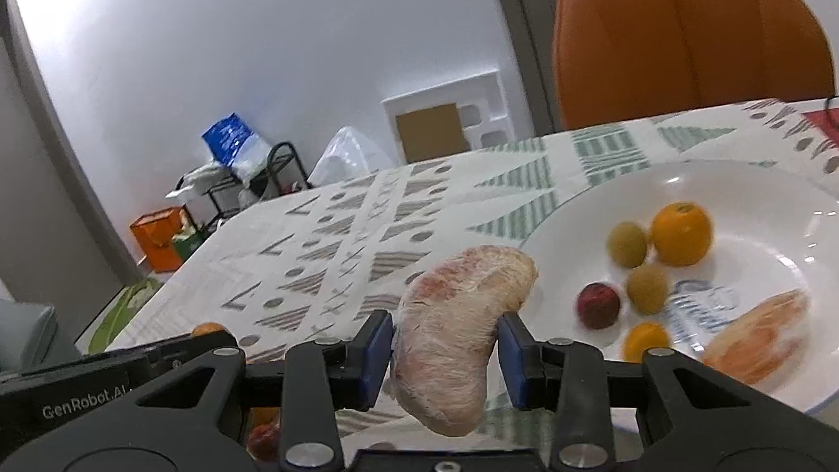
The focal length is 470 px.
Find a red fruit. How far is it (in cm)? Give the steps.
Pixel: (598, 305)
Endpoints: (598, 282), (598, 329)
Span in the image = 329 - 282 = 47 px
Actual span ~ 2.4 cm
Depth = focal length * actual span / span in the image = 470 * 2.4 / 47 = 24.0 cm
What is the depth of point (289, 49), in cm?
170.5
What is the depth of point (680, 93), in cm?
64.2
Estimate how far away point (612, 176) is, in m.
0.362
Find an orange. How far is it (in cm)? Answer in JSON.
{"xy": [682, 226], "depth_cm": 23.9}
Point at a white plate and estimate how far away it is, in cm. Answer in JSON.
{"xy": [783, 234], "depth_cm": 22.3}
